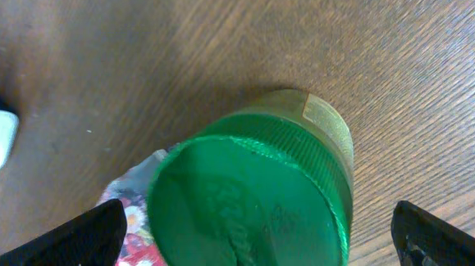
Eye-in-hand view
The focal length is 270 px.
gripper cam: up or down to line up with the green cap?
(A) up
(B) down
(A) up

